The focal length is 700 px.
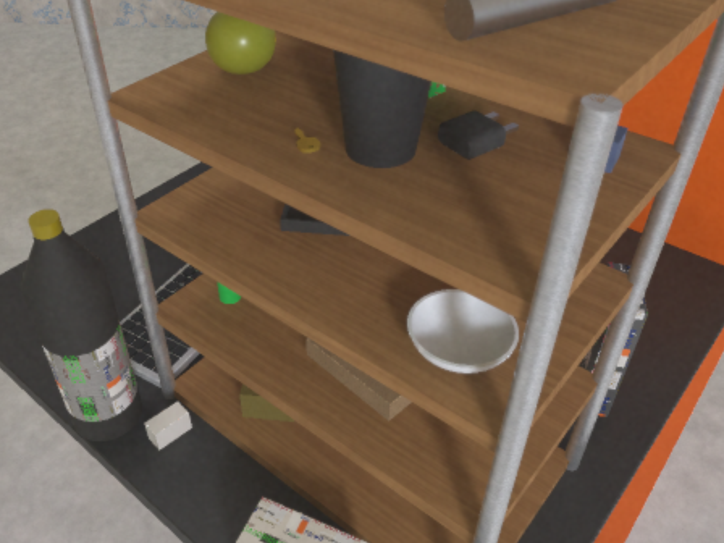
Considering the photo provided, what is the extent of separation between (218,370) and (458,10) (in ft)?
2.116

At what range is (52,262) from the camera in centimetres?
68.6

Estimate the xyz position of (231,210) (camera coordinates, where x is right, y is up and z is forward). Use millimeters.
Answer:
(-137, 64, 728)

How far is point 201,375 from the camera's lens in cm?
91.1

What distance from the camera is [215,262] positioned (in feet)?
2.182

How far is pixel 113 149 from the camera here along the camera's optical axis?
65.4 cm

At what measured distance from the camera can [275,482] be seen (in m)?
0.817

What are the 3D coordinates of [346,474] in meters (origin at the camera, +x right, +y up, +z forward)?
(-0.019, -0.231, 0.811)

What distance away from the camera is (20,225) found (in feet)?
8.524

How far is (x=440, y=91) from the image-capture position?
2.088 ft

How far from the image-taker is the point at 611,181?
0.537m

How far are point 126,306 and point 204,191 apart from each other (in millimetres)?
356

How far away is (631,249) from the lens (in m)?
1.158

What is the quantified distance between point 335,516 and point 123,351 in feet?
0.997

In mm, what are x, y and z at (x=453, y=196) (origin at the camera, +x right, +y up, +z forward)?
(65, 55, 519)
